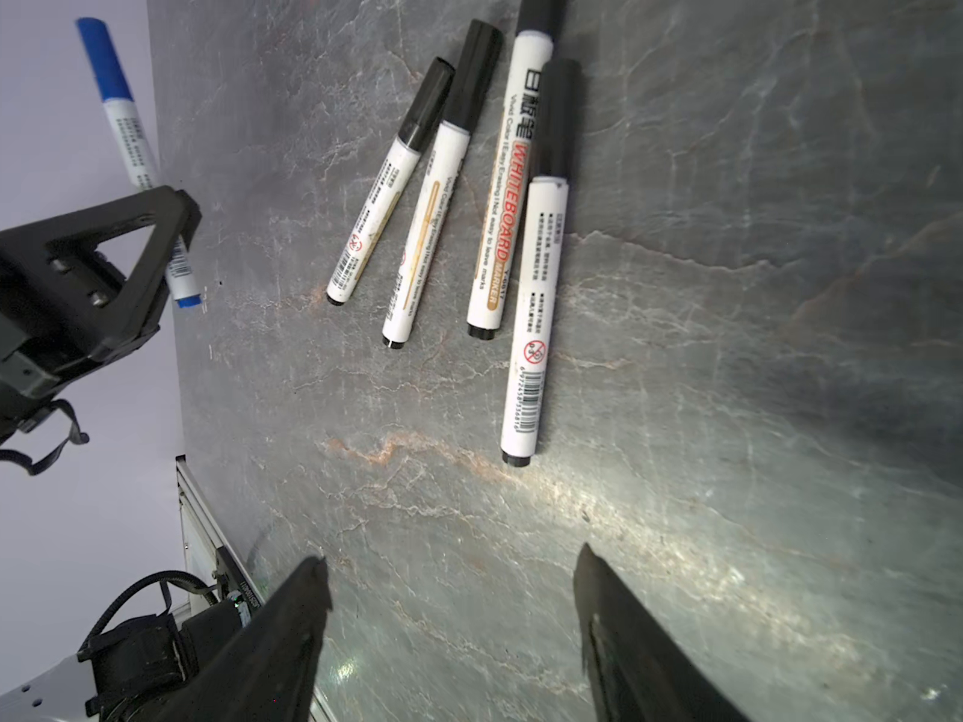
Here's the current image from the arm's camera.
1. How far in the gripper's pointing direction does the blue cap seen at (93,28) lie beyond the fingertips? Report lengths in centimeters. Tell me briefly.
Around 18.4 cm forward.
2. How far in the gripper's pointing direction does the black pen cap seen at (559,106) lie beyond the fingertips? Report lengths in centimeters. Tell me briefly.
Around 9.1 cm forward.
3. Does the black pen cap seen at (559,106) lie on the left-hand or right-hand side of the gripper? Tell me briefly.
right
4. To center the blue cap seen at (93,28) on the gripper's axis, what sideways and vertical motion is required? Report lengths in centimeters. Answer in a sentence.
The in-plane displacement from the gripper axis to the blue cap seen at (93,28) amounts to 17.4 cm to the left and 12.9 cm up.
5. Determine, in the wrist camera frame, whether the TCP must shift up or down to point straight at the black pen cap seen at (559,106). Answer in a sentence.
It has to go up to point at the black pen cap seen at (559,106).
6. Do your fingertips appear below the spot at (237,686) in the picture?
No.
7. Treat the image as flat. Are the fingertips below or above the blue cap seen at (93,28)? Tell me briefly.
The fingertips appear below the blue cap seen at (93,28) in the image.
